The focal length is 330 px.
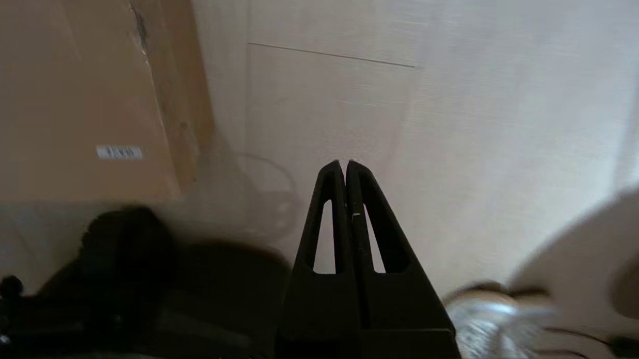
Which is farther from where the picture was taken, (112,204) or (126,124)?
(112,204)

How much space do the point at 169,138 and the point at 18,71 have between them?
11.5 centimetres

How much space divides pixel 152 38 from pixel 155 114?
0.060 meters

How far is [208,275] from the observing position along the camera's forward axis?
507mm

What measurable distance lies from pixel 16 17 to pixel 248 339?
0.392 m

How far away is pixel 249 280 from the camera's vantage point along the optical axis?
0.515m

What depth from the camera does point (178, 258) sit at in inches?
21.26

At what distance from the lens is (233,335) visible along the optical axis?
0.414 meters

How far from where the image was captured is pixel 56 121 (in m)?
0.278

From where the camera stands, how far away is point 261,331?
0.443 meters

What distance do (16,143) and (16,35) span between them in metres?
0.103

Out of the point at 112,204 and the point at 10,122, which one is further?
the point at 112,204

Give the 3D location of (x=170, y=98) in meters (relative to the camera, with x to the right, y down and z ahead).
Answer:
(-0.135, -0.073, 0.298)

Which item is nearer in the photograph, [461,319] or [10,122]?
[10,122]

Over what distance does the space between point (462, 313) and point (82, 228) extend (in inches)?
27.44

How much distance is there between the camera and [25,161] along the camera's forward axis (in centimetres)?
30.1

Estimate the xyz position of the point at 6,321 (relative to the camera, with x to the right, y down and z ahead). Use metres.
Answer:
(-0.353, 0.160, 0.367)

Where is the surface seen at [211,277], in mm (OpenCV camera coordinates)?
(-166, 150, 506)

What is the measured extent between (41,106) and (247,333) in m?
0.333

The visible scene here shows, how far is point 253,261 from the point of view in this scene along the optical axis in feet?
1.803

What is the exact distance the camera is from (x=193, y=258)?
53.6 cm
